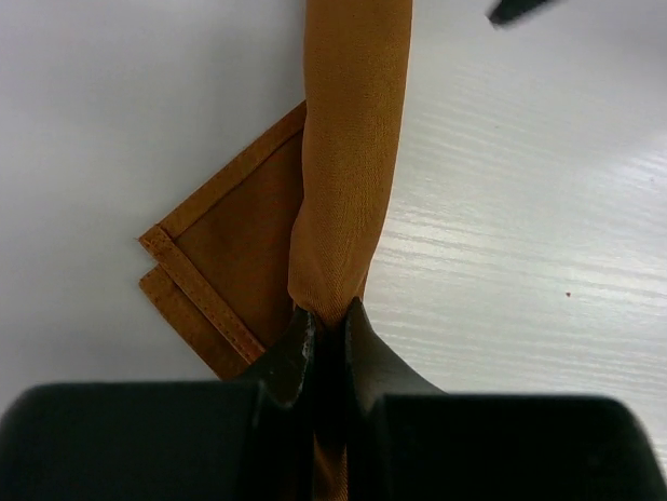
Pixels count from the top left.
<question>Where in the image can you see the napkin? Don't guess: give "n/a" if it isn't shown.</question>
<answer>(352, 156)</answer>
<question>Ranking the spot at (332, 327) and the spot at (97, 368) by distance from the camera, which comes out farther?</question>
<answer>The spot at (97, 368).</answer>
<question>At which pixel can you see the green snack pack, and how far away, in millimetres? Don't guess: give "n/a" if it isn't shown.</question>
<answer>n/a</answer>
